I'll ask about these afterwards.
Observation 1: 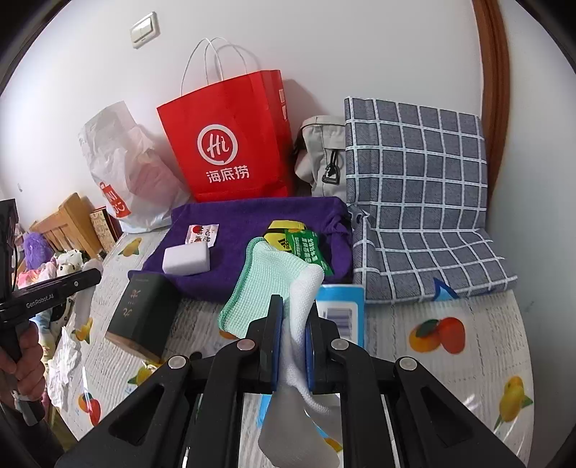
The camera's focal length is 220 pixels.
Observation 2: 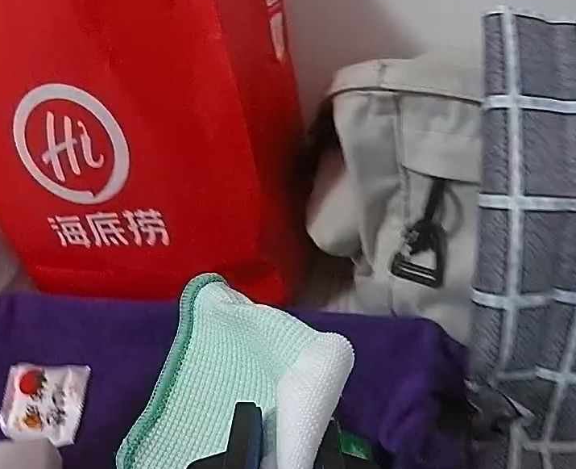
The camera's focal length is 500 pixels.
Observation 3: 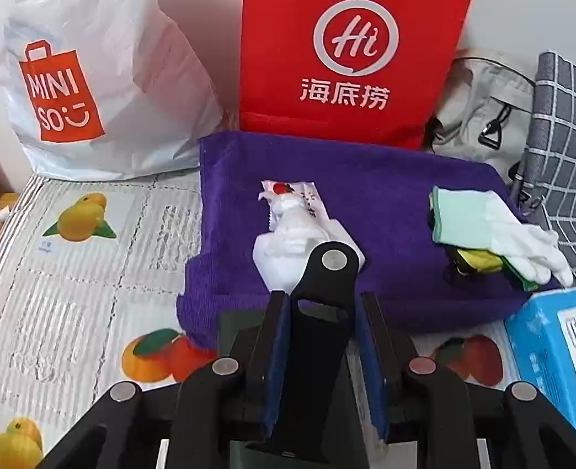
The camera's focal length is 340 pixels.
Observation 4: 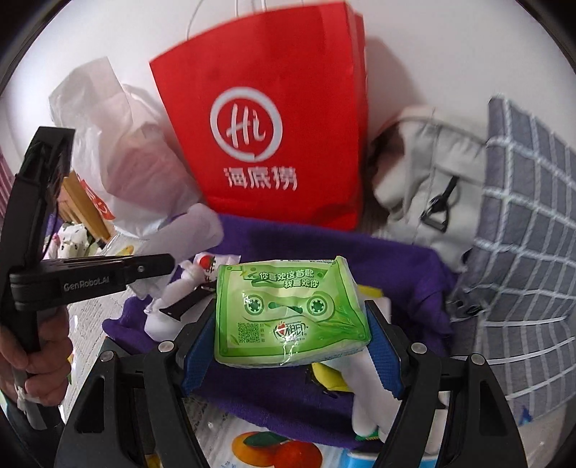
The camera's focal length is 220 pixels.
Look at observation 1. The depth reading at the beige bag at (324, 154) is 14.9 in.
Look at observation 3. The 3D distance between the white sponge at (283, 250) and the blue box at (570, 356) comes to 10.2 in.
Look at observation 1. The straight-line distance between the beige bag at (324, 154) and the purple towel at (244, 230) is 8.0 in.
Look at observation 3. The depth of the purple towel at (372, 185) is 14.6 in.
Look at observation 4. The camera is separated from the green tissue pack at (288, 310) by 3.9 in.
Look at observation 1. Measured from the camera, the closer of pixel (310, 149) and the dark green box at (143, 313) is the dark green box at (143, 313).
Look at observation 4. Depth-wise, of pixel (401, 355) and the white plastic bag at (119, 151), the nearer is pixel (401, 355).
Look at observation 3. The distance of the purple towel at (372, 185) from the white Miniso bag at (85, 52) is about 12.5 in.
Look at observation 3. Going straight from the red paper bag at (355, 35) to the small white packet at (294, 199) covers 6.7 in.
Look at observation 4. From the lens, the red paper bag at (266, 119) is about 7.4 in away.
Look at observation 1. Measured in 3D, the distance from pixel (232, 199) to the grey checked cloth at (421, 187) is 14.3 in.
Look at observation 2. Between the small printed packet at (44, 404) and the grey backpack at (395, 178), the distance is 10.8 in.
